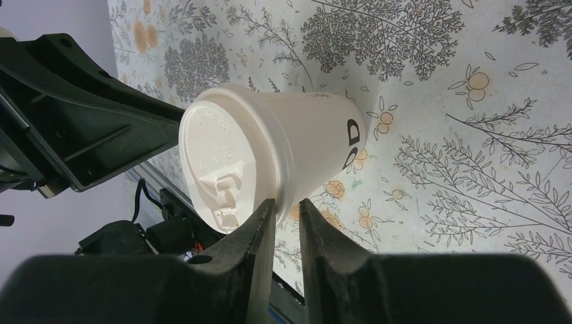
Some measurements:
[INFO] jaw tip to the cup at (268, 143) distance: 3 cm
